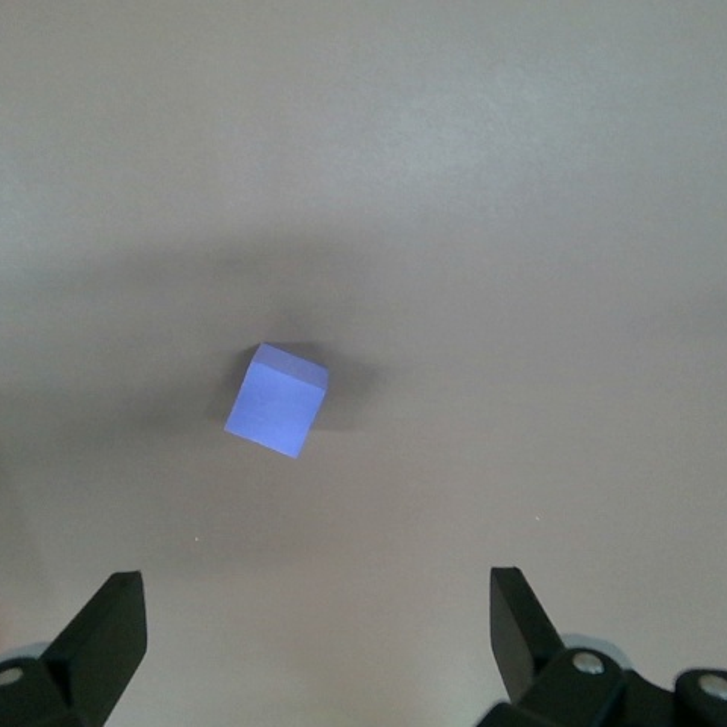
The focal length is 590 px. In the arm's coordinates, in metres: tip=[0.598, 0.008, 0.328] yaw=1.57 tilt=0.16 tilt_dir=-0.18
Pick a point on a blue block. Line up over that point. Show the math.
Blue block: pixel (283, 386)
Going straight down, the gripper lands at: (350, 331)
Offset right in the image ≈ -0.048 m
Offset up in the image ≈ -0.028 m
Image right, in the arm's axes = (cos(yaw), sin(yaw)) = (cos(1.57), sin(1.57)) = (0.001, 1.000)
Image up, in the arm's axes = (-sin(yaw), cos(yaw)) = (-1.000, 0.001)
Move = offset right × image right + offset up × image up = -0.048 × (0.001, 1.000) + (-0.028) × (-1.000, 0.001) = (0.028, -0.048) m
Target = tip + move = (0.598, 0.008) + (0.028, -0.048) = (0.626, -0.040) m
Length of the move = √(0.028² + (-0.048)²) = 0.056 m
Lined up already (within 0.02 m)? 0.056 ≥ 0.02, so no
